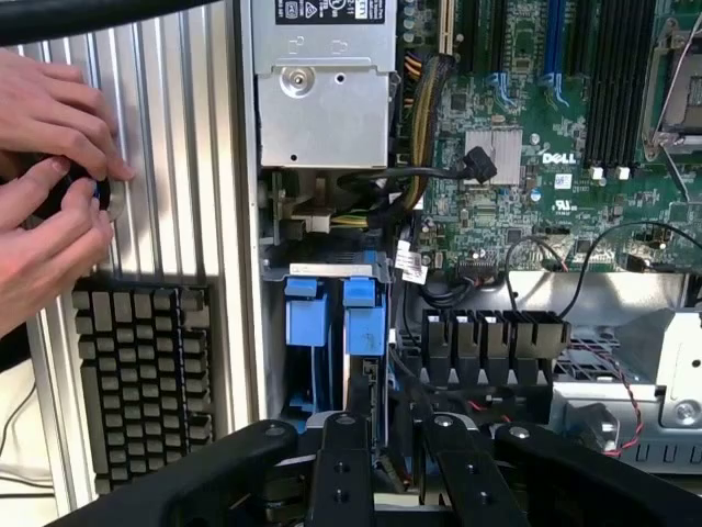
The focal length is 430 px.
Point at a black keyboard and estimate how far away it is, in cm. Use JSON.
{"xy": [144, 384], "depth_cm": 39.3}
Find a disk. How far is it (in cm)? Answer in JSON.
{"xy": [364, 316], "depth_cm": 23.7}
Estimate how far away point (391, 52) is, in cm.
19.8
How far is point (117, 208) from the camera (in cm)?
38.9
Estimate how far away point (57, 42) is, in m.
0.37
